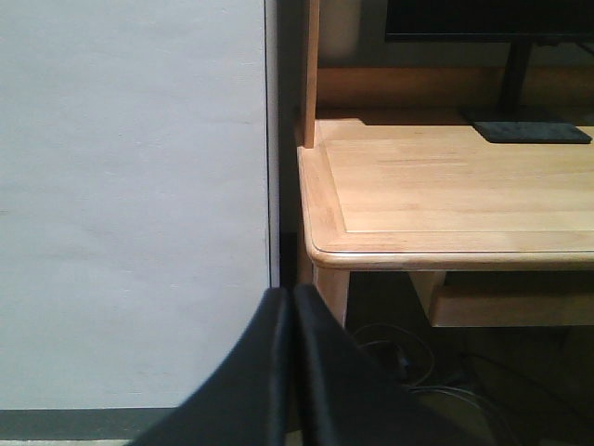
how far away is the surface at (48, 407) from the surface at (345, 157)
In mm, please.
Approx. 860 millimeters.

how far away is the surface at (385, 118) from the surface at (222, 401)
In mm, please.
Approx. 853 millimeters.

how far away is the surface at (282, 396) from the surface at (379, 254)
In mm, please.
Approx. 427 millimeters.

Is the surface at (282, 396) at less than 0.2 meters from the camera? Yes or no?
Yes.

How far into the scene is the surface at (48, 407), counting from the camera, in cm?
Approx. 101.8 centimeters.

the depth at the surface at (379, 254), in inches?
Approx. 19.2 inches.

